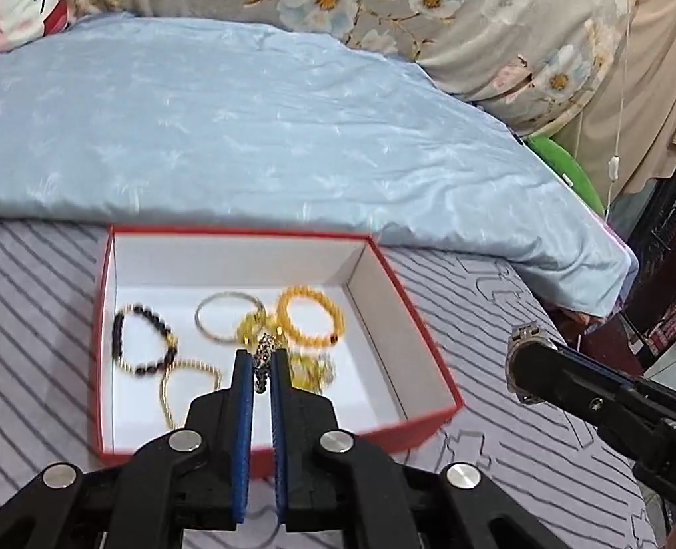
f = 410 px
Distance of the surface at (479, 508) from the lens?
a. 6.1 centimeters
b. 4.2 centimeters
a
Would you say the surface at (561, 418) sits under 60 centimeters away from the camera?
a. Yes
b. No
a
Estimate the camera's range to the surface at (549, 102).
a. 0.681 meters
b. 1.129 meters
b
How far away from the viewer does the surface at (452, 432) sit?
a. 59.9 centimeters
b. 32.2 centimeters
b
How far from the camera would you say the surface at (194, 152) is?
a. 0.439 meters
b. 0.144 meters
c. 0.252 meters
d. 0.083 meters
a
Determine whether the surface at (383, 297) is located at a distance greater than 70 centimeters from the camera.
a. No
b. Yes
a
